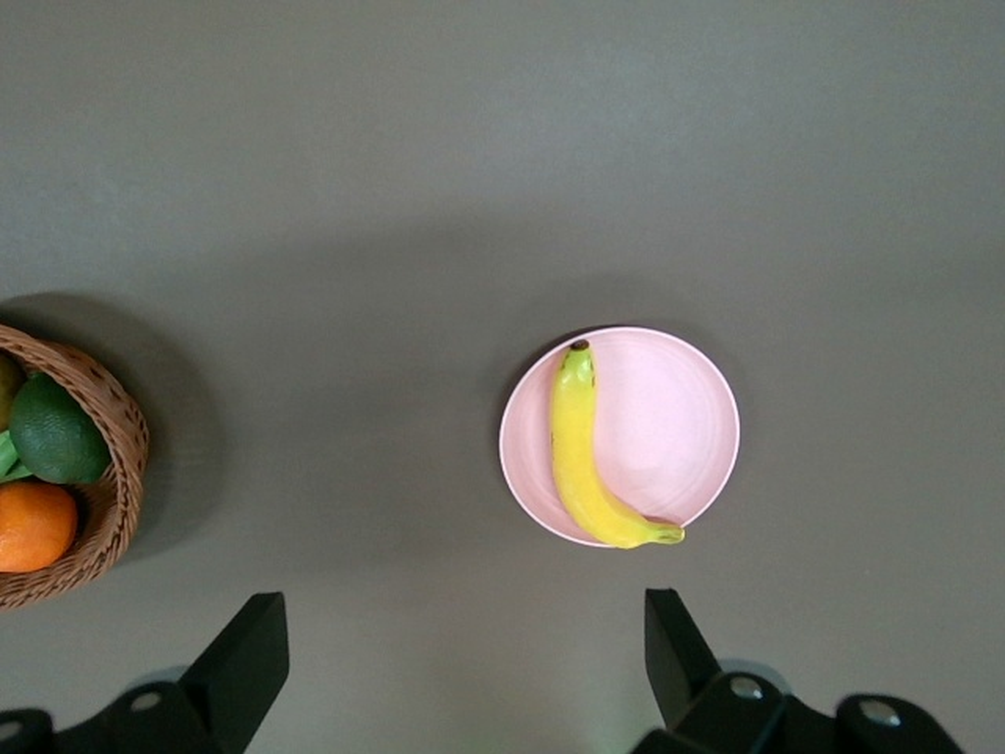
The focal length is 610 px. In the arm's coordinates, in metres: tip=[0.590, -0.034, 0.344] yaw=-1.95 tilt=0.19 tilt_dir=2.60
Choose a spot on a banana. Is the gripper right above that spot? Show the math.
Banana: pixel (591, 503)
Where the gripper would land: (501, 323)
Gap right in the picture ≈ 0.074 m
Gap up in the picture ≈ -0.147 m
Picture right, in the arm's axes = (cos(yaw), sin(yaw)) = (cos(-1.95), sin(-1.95)) = (-0.370, -0.929)
Picture up, in the arm's axes = (-sin(yaw), cos(yaw)) = (0.929, -0.370)
Move = gap right × picture right + gap up × picture up = 0.074 × (-0.370, -0.929) + (-0.147) × (0.929, -0.370) = (-0.164, -0.014) m
Target = tip + move = (0.590, -0.034) + (-0.164, -0.014) = (0.426, -0.048) m
Distance to move = √((-0.164)² + (-0.014)²) = 0.165 m
Lined up (within 0.02 m)? 0.165 ≥ 0.02, so no
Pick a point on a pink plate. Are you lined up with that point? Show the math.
Pink plate: pixel (668, 417)
Where the gripper would land: (501, 323)
Gap right in the picture ≈ 0.140 m
Gap up in the picture ≈ -0.081 m
Picture right, in the arm's axes = (cos(yaw), sin(yaw)) = (cos(-1.95), sin(-1.95)) = (-0.370, -0.929)
Picture up, in the arm's axes = (-sin(yaw), cos(yaw)) = (0.929, -0.370)
Move = gap right × picture right + gap up × picture up = 0.140 × (-0.370, -0.929) + (-0.081) × (0.929, -0.370) = (-0.127, -0.100) m
Target = tip + move = (0.590, -0.034) + (-0.127, -0.100) = (0.463, -0.134) m
Distance to move = √((-0.127)² + (-0.100)²) = 0.162 m
Lined up (within 0.02 m)? 0.162 ≥ 0.02, so no
